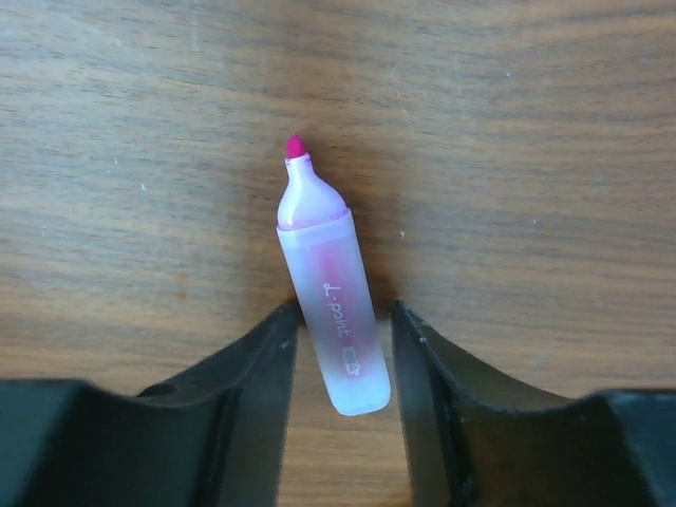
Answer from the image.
Next, the distance between the surface at (617, 331) and the surface at (457, 206).
9.3 cm

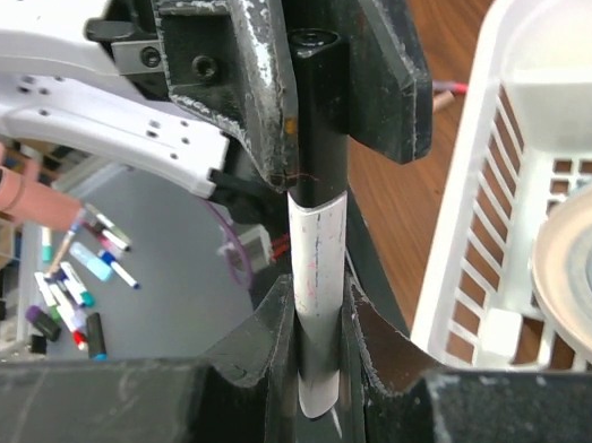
Next, the distance between the surface at (151, 38) and the surface at (172, 262).
53.3 cm

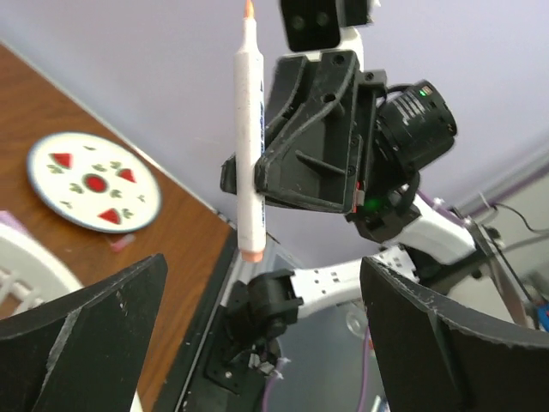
Next, the distance between the surface at (365, 60) and the surface at (304, 162).
49.4 cm

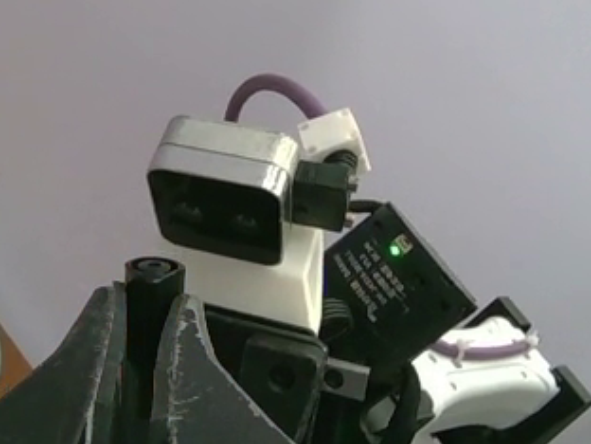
Next, the distance between the surface at (413, 59) and the surface at (430, 122).
7.2 cm

